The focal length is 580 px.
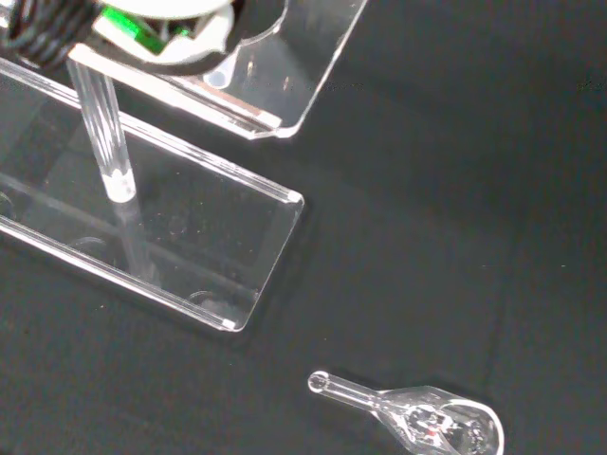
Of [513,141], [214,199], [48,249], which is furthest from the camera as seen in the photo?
[513,141]

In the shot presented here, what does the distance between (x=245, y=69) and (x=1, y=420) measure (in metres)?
0.226

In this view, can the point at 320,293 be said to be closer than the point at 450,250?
Yes

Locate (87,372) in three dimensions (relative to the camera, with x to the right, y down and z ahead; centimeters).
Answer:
(-11.3, 7.4, 30.2)

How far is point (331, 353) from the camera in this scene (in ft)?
1.073

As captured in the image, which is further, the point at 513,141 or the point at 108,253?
the point at 513,141

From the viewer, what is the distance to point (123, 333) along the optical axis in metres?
0.313

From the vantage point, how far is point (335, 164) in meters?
0.380

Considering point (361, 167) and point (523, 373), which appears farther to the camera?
point (361, 167)

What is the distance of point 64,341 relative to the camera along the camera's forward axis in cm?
30.6

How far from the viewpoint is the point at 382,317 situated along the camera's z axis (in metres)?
0.341

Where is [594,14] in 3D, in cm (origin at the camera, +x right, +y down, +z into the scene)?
(23.8, -17.7, 48.2)

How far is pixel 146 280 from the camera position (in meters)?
0.327

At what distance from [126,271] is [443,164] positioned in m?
0.216

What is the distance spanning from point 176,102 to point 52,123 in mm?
223

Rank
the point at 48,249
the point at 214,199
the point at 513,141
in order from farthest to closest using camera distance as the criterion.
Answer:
the point at 513,141 → the point at 214,199 → the point at 48,249

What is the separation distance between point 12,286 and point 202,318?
0.102 metres

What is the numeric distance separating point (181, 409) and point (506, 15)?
0.381 meters

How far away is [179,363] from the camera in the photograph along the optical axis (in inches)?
12.26

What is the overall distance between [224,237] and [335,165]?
0.090 meters

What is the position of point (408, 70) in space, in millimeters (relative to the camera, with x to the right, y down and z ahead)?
(74, -115, 424)

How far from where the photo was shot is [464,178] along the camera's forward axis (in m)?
0.392

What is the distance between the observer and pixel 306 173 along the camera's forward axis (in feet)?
1.225
